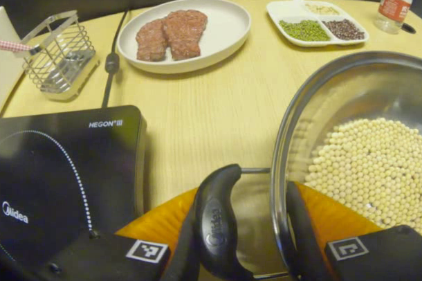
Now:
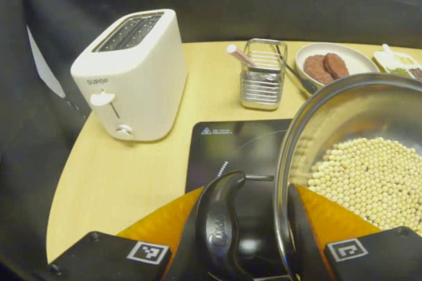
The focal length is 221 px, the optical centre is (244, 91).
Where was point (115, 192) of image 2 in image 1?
hidden
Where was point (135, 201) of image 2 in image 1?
hidden
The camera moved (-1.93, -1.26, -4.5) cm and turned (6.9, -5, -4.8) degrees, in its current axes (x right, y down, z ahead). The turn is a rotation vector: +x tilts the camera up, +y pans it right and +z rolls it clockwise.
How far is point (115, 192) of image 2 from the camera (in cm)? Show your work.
Same point in image 1: hidden, so can't triangulate
Estimated depth ~ 26.3 cm
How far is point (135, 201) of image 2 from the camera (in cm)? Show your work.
Same point in image 1: hidden, so can't triangulate
Estimated depth ~ 26.0 cm
